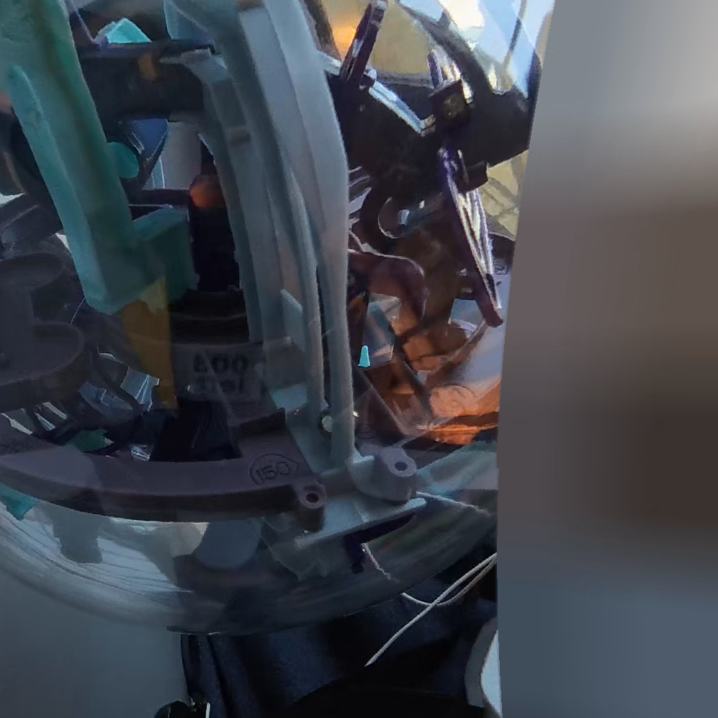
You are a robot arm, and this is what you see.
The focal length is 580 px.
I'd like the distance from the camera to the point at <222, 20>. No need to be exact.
8 cm
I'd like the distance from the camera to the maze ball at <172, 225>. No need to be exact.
8 cm
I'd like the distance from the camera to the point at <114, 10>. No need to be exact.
8 cm
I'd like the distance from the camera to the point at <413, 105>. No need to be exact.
10 cm
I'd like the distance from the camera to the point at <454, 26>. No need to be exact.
10 cm
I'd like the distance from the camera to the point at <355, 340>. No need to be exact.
9 cm
